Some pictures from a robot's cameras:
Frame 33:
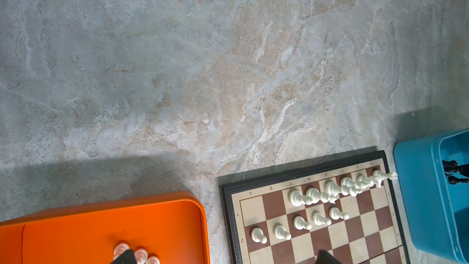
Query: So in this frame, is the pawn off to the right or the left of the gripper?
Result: Right
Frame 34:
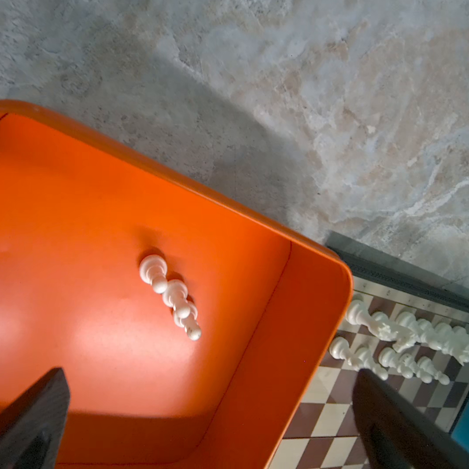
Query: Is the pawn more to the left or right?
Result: Left
